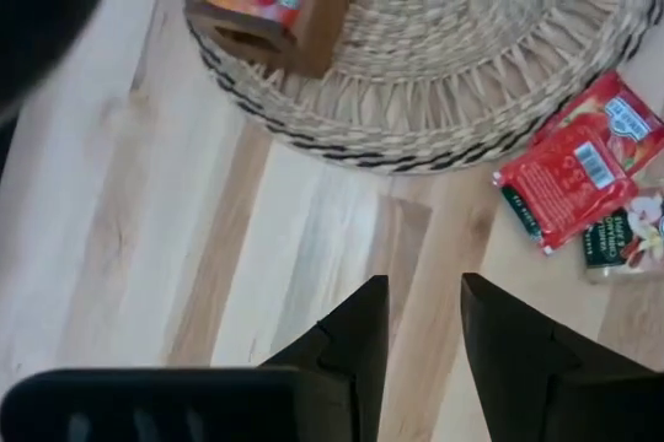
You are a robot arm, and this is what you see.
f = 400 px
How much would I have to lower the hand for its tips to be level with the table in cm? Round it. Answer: 18 cm
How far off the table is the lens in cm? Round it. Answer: 29 cm
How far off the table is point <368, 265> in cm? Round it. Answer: 0 cm
